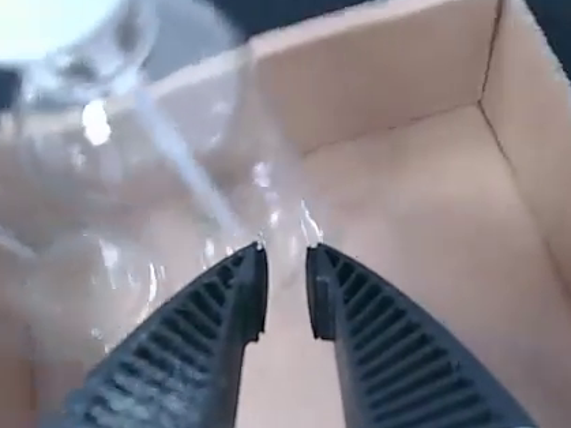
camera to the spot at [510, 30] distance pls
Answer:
about 142 mm
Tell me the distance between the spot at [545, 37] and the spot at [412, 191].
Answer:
about 67 mm
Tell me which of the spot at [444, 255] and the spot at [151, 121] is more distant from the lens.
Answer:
the spot at [444, 255]
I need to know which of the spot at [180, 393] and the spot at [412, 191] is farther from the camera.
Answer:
the spot at [412, 191]
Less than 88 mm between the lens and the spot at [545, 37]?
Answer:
no
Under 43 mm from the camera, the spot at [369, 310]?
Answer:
no
